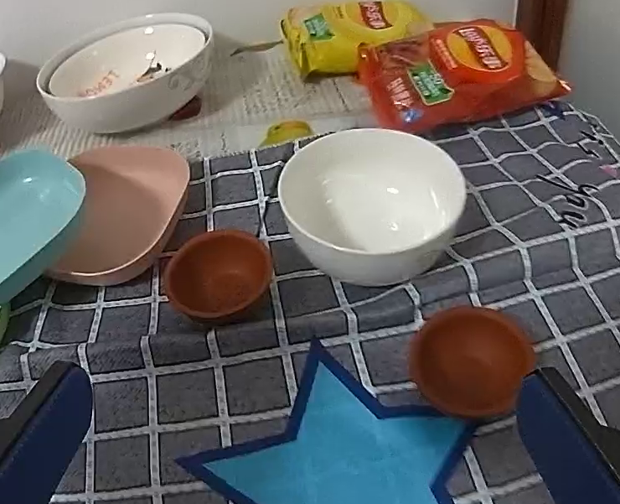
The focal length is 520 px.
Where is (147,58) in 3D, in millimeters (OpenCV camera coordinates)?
(-192, -228, 561)

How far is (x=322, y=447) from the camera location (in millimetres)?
273

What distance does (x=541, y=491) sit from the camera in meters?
0.239

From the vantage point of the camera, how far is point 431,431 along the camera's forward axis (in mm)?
272

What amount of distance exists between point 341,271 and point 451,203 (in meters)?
0.085

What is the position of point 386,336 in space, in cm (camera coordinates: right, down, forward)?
(4.8, 5.3, 31.9)

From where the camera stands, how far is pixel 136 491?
0.258m

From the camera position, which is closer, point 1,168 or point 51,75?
point 1,168

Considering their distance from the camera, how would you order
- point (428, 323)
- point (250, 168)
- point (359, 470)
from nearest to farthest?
point (359, 470) < point (428, 323) < point (250, 168)

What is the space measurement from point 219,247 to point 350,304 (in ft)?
0.318

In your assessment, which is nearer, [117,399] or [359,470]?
[359,470]

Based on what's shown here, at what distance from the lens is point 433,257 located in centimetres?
31.6

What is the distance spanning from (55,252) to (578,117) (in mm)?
481

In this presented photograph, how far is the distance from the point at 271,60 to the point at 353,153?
0.265m

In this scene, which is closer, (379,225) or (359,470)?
(359,470)

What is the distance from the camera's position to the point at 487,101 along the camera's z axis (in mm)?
435

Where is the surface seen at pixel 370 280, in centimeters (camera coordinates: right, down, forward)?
(3.8, 1.8, 32.3)

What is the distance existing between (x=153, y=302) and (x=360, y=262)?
15.1 centimetres

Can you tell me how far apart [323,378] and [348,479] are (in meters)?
0.065

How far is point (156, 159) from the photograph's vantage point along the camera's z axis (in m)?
0.422

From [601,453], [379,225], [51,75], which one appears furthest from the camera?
[51,75]

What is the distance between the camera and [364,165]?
1.235ft

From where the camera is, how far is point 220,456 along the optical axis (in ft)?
0.891
